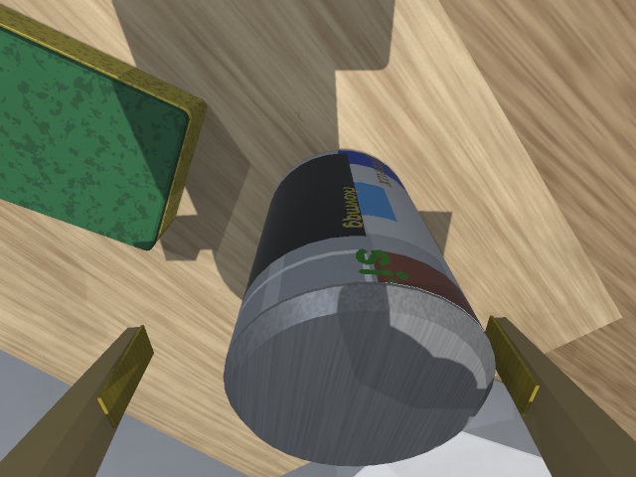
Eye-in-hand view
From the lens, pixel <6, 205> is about 18.3 centimeters away.
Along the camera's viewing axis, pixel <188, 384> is 26.0 centimeters out.
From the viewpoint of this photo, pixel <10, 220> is 18.8 centimeters away.
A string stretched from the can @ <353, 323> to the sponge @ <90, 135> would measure 12.6 centimeters.
